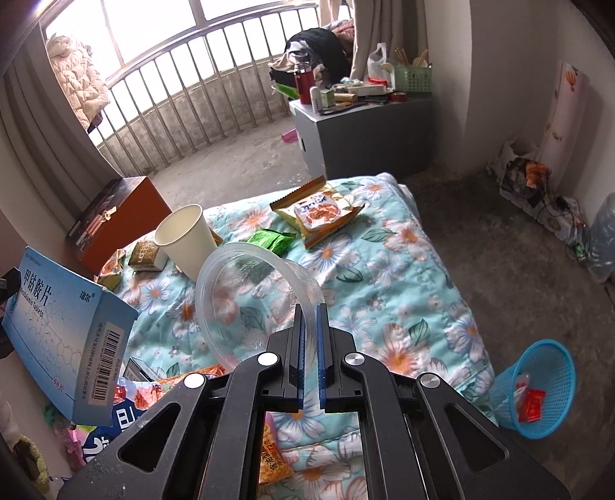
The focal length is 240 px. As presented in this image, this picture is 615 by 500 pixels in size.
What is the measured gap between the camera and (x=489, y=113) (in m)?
0.75

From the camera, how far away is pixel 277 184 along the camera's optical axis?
4.050ft

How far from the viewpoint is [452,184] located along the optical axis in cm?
98.6

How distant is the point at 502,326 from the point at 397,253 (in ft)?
2.19

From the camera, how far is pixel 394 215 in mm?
297

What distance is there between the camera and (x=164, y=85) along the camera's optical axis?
4.339ft

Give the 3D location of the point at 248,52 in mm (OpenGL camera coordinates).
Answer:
(-481, 1563, -1376)

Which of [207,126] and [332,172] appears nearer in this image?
[332,172]

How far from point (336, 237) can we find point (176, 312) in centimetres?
22.2

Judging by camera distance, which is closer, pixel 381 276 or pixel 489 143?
pixel 381 276

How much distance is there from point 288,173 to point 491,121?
1139mm

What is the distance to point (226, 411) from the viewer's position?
0.169 feet

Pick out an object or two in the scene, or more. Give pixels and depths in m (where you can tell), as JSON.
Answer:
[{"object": "green wrapper", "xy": [271, 241], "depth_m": 0.294}, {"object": "blue mesh bin", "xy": [542, 391]}, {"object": "quilt", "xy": [405, 278], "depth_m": 0.236}, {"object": "grey box", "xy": [366, 134], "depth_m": 0.835}, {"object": "clear plastic container", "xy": [249, 294]}, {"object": "white paper cup", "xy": [183, 241], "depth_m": 0.233}]

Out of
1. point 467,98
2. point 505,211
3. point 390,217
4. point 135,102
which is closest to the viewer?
point 390,217

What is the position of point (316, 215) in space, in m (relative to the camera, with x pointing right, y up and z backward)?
(0.012, 0.043, -0.303)

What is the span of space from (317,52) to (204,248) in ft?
4.04

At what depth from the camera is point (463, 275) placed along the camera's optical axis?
712 millimetres

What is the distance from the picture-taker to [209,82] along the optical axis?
4.831 feet
